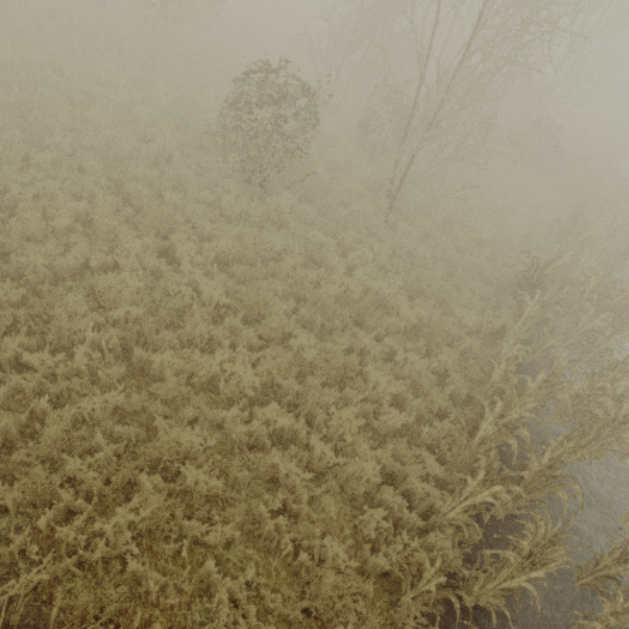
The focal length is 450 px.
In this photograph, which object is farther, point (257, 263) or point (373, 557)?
point (257, 263)

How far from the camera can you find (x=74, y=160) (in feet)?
32.4

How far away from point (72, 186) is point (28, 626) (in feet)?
26.1

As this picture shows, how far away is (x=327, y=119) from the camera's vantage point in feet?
58.0

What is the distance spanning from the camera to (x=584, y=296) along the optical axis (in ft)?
40.6

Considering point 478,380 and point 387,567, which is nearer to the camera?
point 387,567

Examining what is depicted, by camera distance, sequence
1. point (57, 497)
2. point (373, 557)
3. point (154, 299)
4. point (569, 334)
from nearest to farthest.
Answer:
point (57, 497), point (373, 557), point (154, 299), point (569, 334)

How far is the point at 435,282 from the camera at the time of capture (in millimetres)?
11441

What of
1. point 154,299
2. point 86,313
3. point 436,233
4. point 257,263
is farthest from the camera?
point 436,233

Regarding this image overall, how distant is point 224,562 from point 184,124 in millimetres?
11834

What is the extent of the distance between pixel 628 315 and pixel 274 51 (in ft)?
70.1

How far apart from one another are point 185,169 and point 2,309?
5.74 meters

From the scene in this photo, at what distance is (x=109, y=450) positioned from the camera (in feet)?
18.3

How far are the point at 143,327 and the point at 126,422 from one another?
143 cm

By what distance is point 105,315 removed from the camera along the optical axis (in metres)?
7.09

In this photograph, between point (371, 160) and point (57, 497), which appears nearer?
point (57, 497)

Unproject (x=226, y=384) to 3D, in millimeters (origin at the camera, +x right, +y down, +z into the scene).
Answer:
(-1339, 1018, 6803)

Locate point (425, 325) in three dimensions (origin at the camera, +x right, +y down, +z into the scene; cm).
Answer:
(230, 18, 967)

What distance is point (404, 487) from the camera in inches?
264

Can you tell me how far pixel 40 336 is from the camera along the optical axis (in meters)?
6.48

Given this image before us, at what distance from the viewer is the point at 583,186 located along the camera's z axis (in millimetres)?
21944

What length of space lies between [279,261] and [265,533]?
234 inches

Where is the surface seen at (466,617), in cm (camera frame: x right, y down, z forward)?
(189, 377, 611)
